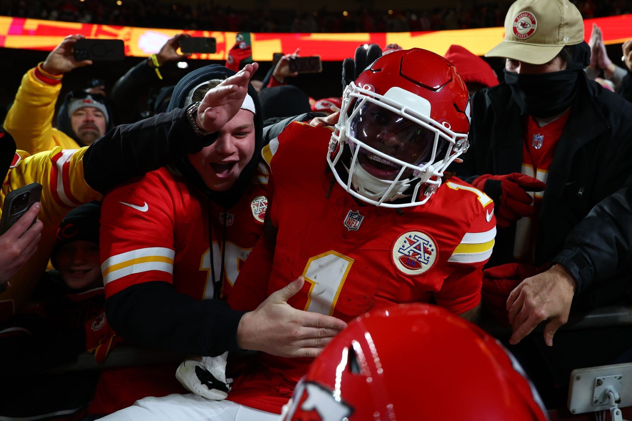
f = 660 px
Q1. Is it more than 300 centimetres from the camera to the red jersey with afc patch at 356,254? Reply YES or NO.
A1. NO.

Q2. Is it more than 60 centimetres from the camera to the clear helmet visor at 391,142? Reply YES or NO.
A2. YES.

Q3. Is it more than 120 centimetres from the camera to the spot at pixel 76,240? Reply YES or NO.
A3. YES.

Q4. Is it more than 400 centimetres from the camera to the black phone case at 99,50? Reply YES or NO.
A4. NO.

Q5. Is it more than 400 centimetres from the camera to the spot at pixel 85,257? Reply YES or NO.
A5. NO.

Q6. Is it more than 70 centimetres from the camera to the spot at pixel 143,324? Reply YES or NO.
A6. YES.

